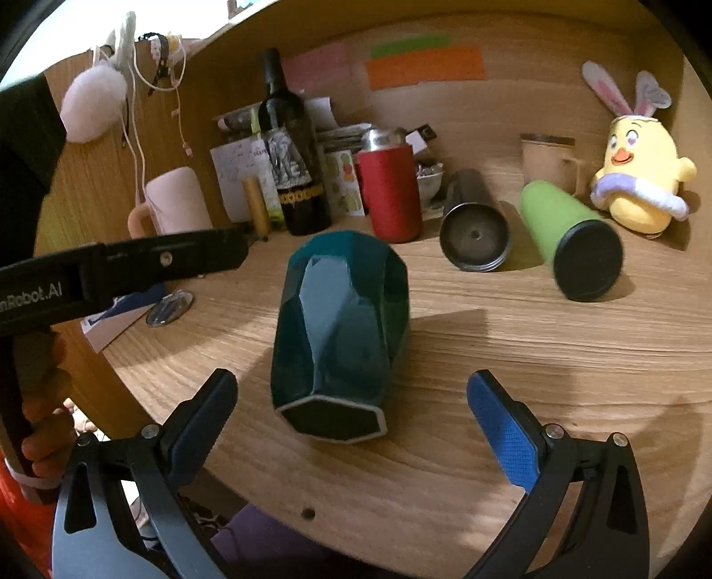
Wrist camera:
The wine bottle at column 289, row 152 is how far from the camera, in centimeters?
32.8 cm
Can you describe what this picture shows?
A gripper is held open around a faceted cup on a wooden table, with a bottle, mugs, tumblers and a stuffed toy with bunny ears behind it.
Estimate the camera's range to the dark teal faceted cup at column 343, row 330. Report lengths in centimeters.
10.4 cm
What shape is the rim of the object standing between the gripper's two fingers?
Its rim is a polygon with straight edges and distinct corners.
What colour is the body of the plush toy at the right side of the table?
The plush toy's body is yellow.
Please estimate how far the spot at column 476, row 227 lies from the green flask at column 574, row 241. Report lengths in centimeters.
8.8 cm
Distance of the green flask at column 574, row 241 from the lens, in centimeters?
13.9 cm
